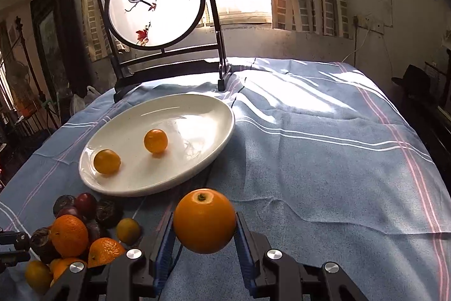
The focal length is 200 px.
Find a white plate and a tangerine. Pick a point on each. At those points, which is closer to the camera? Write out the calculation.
White plate: pixel (197, 123), depth ~ 33.0 cm
Tangerine: pixel (204, 216), depth ~ 9.6 cm
Comparison: 9.6 < 33.0
Answer: tangerine
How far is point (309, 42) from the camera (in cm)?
82.9
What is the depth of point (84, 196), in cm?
21.5
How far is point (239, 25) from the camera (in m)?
0.92
